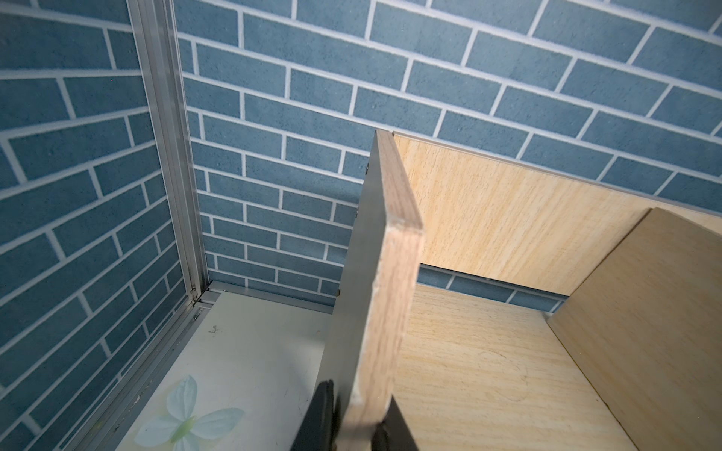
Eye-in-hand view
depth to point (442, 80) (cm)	33
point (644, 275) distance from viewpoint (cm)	17
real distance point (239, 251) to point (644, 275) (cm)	54
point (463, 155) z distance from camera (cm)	16
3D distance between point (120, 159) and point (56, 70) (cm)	10
